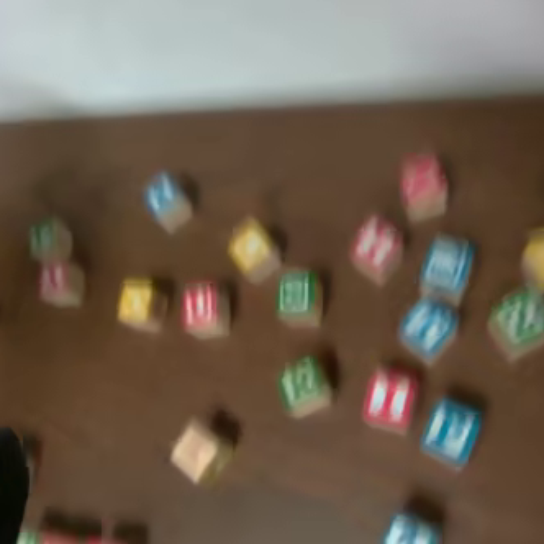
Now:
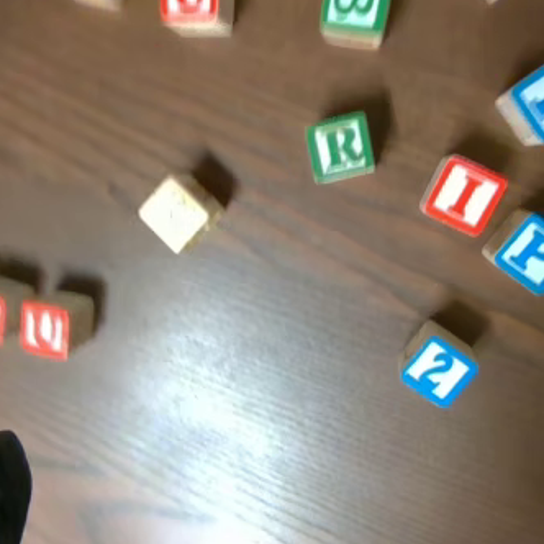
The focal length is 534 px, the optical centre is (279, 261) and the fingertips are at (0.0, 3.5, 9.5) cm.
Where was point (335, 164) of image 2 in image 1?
[297, 398]
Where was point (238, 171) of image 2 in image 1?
[239, 420]
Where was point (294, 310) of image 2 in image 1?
[294, 527]
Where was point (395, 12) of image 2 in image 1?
[327, 303]
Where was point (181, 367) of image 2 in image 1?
out of view
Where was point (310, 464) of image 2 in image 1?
out of view
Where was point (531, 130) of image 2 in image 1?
[422, 352]
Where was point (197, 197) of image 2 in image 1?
[209, 437]
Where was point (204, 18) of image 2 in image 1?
[208, 324]
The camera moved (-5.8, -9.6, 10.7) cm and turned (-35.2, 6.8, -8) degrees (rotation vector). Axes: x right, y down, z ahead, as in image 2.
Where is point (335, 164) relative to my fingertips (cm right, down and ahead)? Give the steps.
In image 1: (297, 398)
Lens distortion: small
With the camera's turn undone = (297, 398) rotated by (35.2, -6.8, 8) degrees = (235, 55)
Disparity in y = 55 − 164 = -109 px
Pixels from centre = 55 − 261 = -206 px
Depth = (focal length × move down − pixels from centre × move ahead) / disparity = (534 × (-9.6) − (-206) × 10.7) / (-109) = (-5126.4 − (-2204.2)) / (-109) = -2922.2 / (-109) = 26.8 cm
Right of the camera = (x − centre x) × depth / focal length = (335 − 279) × 26.8 / 534 = 2.8 cm
Down from the camera = (y − centre y) × depth / focal length = (164 − 261) × 26.8 / 534 = -4.9 cm
From the fingertips = (right, down, depth) − fingertips = (2.8, -4.9, 26.8) − (0.0, 3.5, 9.5) = (2.8, -8.4, 17.3) cm
Between the fingers? no
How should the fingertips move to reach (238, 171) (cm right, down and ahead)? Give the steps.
In image 1: (239, 420)
Lens distortion: small
With the camera's turn undone = (239, 420) rotated by (35.2, -6.8, 8) degrees = (173, 69)
Disparity in y = 69 − 171 = -102 px
Pixels from centre = 69 − 261 = -192 px
Depth = (focal length × move down − pixels from centre × move ahead) / disparity = (534 × (-9.6) − (-192) × 10.7) / (-102) = (-5126.4 − (-2054.4)) / (-102) = -3072 / (-102) = 30.1 cm
Right of the camera = (x − centre x) × depth / focal length = (238 − 279) × 30.1 / 534 = -2.3 cm
Down from the camera = (y − centre y) × depth / focal length = (171 − 261) × 30.1 / 534 = -5.1 cm
From the fingertips = (right, down, depth) − fingertips = (-2.3, -5.1, 30.1) − (0.0, 3.5, 9.5) = (-2.3, -8.6, 20.6) cm
Between the fingers? no
